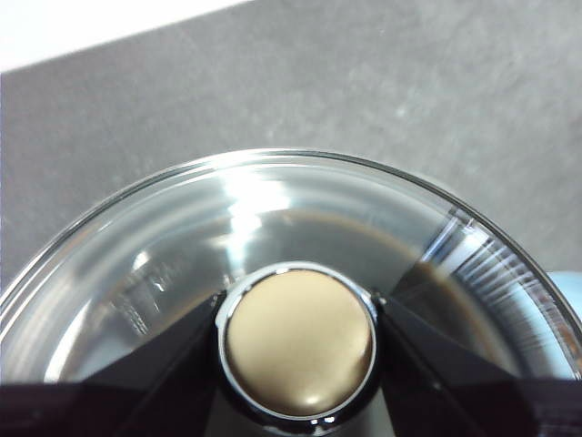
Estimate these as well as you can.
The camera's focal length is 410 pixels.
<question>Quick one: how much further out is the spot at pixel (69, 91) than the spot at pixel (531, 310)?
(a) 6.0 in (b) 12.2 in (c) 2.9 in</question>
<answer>b</answer>
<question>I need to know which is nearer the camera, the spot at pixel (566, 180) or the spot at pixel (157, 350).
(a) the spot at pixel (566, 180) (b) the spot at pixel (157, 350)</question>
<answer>b</answer>
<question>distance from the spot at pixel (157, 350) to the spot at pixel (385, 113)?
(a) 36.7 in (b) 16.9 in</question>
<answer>b</answer>
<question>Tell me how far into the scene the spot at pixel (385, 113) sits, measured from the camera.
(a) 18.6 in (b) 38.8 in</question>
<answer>a</answer>
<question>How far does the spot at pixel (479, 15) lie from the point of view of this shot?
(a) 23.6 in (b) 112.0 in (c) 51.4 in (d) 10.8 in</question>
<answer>a</answer>
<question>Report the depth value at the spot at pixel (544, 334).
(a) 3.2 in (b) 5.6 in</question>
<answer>b</answer>
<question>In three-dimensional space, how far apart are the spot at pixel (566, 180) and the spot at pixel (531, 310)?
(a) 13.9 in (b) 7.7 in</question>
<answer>a</answer>
